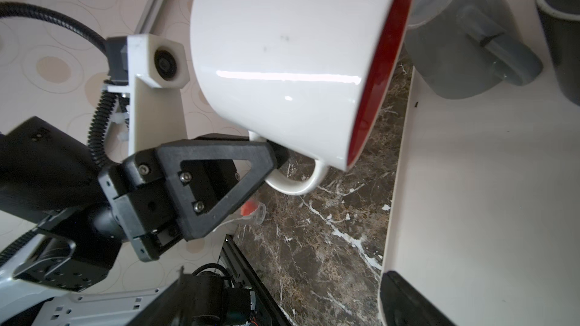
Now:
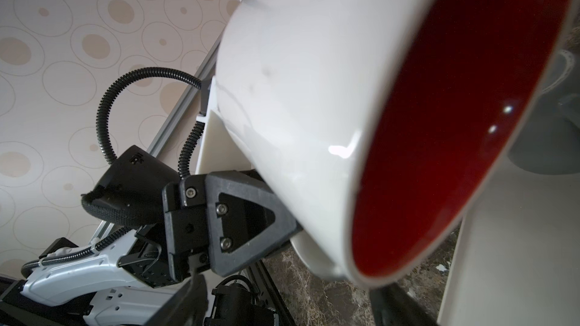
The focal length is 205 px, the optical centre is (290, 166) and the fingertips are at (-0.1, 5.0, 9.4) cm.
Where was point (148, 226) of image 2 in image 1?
[57, 217]
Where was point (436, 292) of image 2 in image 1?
[383, 230]
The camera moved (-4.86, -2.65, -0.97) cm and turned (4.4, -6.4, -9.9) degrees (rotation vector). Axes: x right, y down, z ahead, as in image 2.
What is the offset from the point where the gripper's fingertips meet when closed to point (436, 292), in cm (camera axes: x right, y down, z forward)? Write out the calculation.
Match in image 1: (383, 230)
Lens distortion: small
With the camera's turn undone = (383, 230) rotated by (-4.4, 6.4, 9.9) degrees = (400, 271)
Disparity in x = 400 - 436 = -36 px
Pixels from centre = 400 - 290 = 110 px
Depth = (focal length × move right - pixels from centre × move ahead) / disparity = (205 × (-4.86) - 110 × (-0.97)) / (-36) = (-996.3 - (-106.7)) / (-36) = -889.6 / (-36) = 24.7 cm
Right of the camera ≈ 17.8 cm
Down from the camera ≈ 14.3 cm
From the fingertips = (right, down, depth) - fingertips = (17.8, 14.3, 24.7) - (-0.1, 5.0, 9.4) = (17.9, 9.3, 15.3) cm
Would the fingertips close on that exact spot? no
